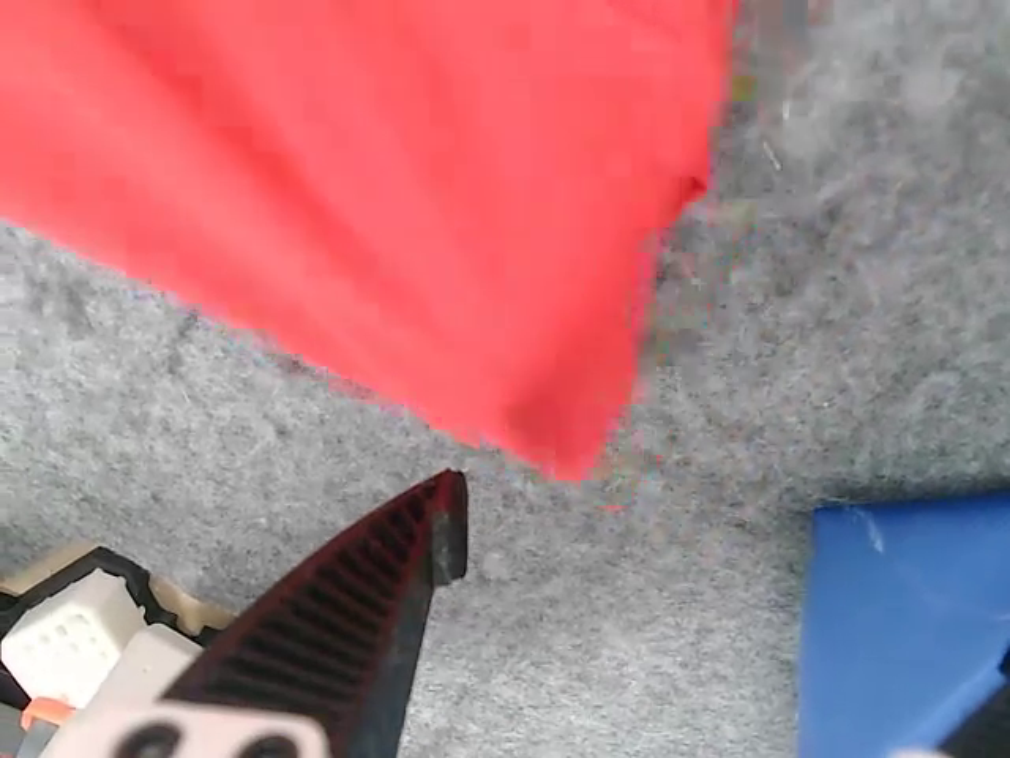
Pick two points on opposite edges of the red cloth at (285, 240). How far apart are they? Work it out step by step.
Actual span ~ 14.4 cm
Endpoints: (52, 240), (655, 240)
Span in the image = 655 - 52 = 603 px
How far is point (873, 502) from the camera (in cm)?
18.2
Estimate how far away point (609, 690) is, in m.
0.239
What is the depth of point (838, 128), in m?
0.137
